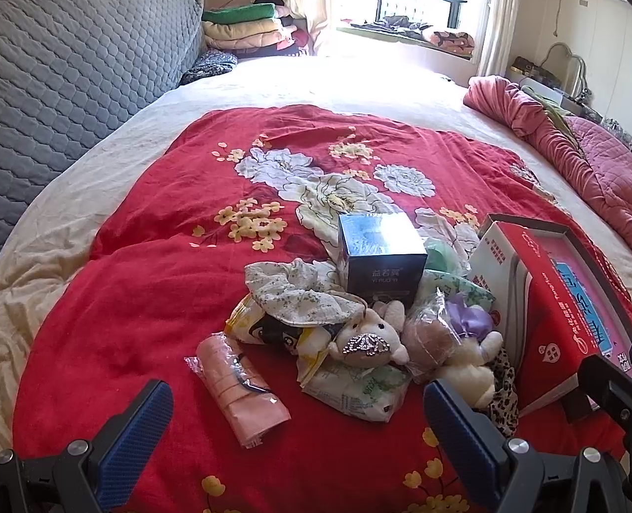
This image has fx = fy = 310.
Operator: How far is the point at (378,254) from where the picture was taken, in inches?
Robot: 10
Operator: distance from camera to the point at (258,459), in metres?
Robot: 0.18
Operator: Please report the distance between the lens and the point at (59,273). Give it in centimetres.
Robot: 30
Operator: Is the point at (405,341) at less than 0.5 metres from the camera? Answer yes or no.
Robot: yes
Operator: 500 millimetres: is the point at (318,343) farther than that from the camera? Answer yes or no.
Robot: no
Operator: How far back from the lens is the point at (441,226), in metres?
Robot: 0.40
